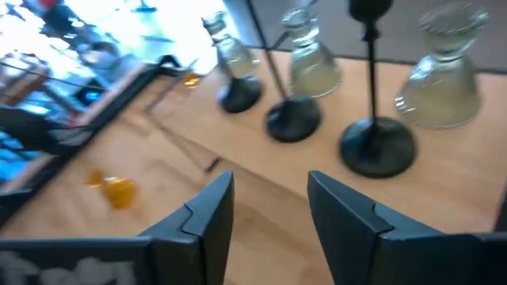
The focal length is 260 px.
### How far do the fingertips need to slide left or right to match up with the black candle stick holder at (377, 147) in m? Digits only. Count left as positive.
-0.098

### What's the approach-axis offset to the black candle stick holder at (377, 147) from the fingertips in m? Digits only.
0.110

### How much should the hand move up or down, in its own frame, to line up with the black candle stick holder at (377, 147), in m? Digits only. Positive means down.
0.028

